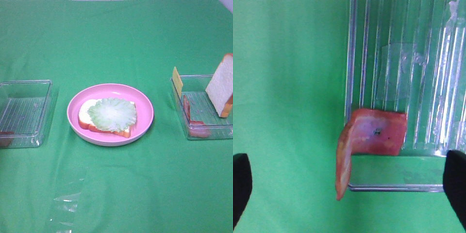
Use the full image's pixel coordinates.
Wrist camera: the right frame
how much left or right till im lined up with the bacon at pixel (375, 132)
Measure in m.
Right 0.028 meters

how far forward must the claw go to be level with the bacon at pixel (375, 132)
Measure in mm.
101 millimeters

